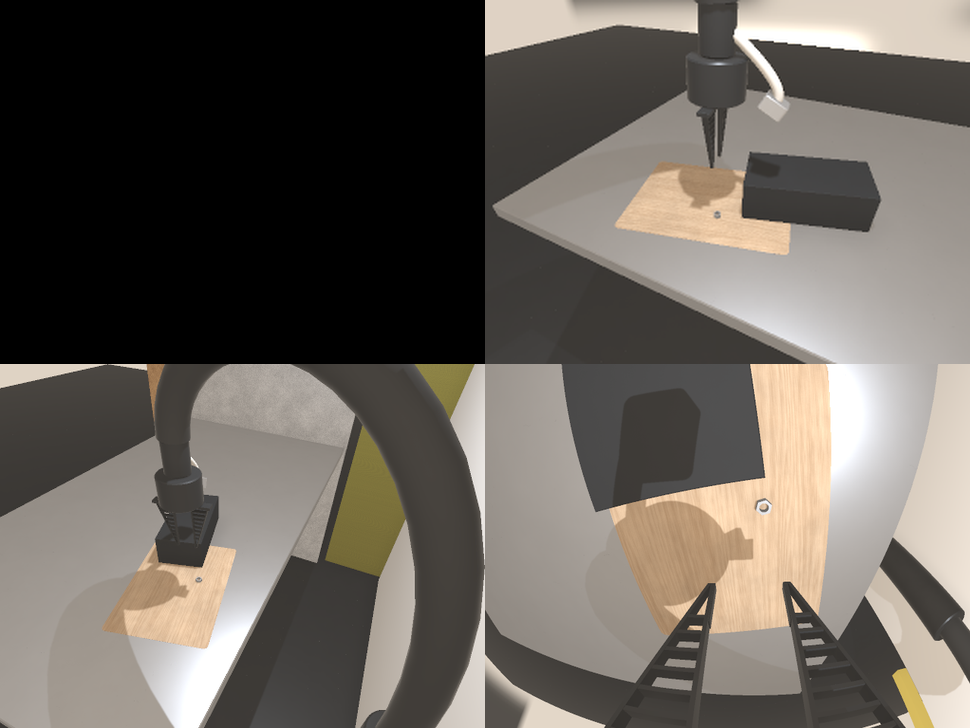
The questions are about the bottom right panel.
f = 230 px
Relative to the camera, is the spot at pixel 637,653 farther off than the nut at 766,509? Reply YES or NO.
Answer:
YES
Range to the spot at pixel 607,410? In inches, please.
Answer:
4.0 inches
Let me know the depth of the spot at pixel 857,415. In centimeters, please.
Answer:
15.8 centimeters
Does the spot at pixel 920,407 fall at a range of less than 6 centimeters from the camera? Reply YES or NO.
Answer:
NO
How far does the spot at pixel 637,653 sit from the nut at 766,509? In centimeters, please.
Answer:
30.8 centimeters
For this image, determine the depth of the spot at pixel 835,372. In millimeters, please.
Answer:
141 millimeters
